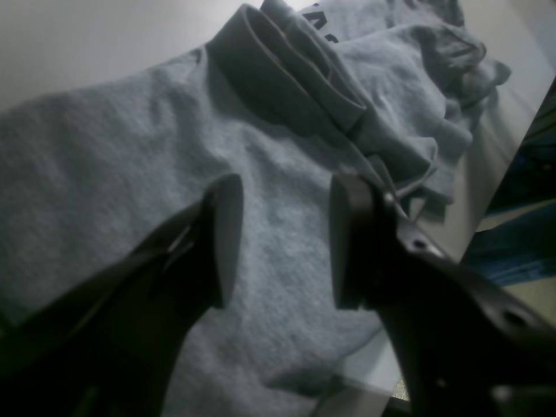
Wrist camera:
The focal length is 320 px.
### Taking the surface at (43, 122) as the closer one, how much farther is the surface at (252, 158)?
37 millimeters.

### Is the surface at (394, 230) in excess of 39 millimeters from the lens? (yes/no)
Yes.

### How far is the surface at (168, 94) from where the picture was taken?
185 millimeters.

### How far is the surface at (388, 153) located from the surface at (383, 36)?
126 millimeters.

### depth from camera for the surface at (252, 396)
151 millimeters.

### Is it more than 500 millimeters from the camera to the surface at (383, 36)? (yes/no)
No.

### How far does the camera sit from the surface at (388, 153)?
220 millimeters.

